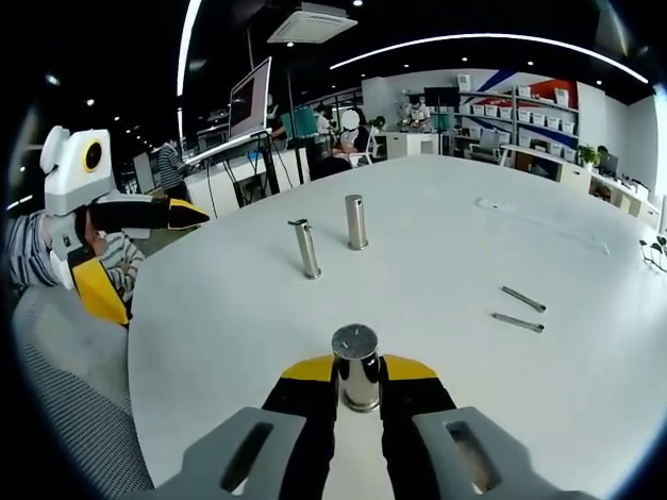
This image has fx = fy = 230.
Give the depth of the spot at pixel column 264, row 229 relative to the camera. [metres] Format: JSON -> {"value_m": 0.37}
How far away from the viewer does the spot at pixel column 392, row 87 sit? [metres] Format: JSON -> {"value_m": 4.66}
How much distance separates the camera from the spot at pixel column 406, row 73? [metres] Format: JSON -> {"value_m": 4.26}
